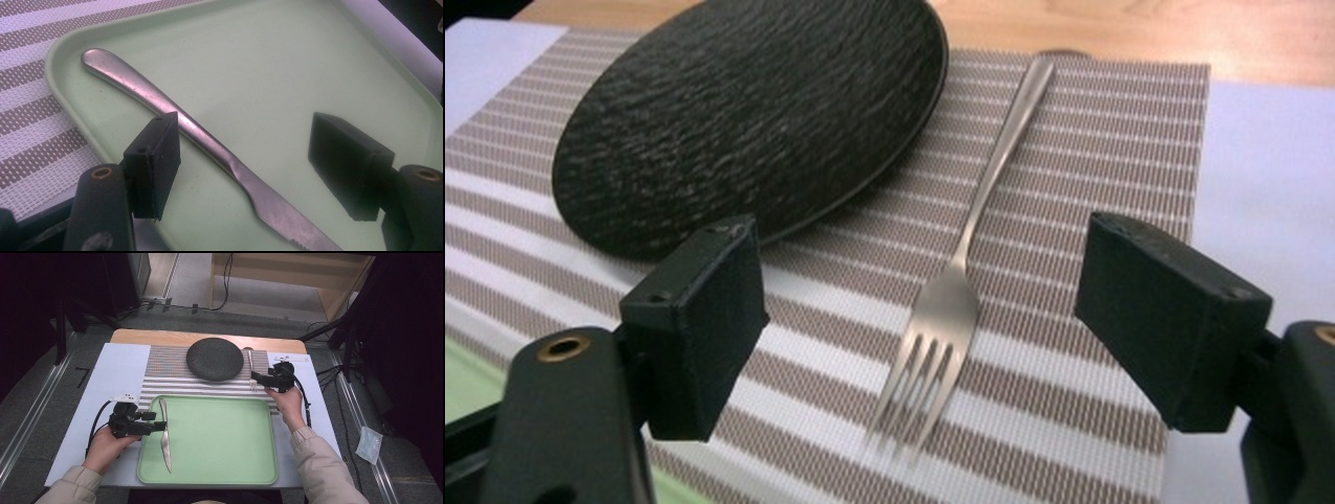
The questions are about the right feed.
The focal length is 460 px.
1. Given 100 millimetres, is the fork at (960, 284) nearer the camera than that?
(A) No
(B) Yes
A
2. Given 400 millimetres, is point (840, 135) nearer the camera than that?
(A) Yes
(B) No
A
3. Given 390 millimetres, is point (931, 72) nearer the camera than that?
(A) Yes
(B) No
A
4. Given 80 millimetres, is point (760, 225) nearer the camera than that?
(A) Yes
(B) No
B
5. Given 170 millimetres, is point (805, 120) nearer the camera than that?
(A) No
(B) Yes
A
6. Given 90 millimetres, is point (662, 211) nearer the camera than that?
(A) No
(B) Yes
A
